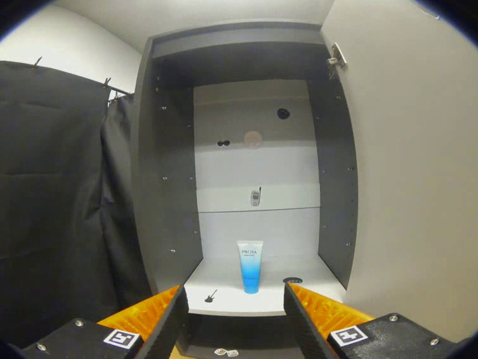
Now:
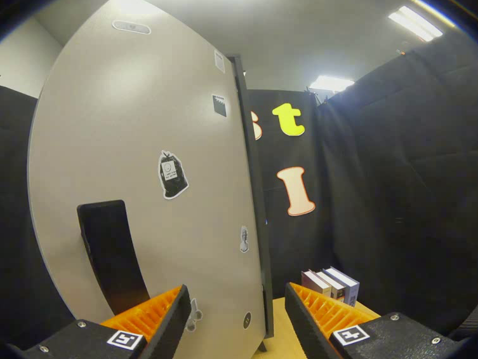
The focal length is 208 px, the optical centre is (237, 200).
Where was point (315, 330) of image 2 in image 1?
on the gripper
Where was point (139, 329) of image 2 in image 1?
on the gripper
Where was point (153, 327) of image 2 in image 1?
on the gripper
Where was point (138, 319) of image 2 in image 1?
on the gripper
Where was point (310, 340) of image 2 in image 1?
on the gripper
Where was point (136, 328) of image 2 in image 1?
on the gripper
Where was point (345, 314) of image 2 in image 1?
on the gripper
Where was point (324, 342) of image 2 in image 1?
on the gripper
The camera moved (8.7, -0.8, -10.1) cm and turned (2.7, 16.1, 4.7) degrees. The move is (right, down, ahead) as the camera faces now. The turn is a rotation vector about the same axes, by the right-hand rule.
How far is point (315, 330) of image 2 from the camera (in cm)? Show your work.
In image 1: it moves with the camera, so can't triangulate
Depth ≈ 8.0 cm
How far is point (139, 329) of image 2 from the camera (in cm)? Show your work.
In image 1: it moves with the camera, so can't triangulate
Depth ≈ 8.0 cm
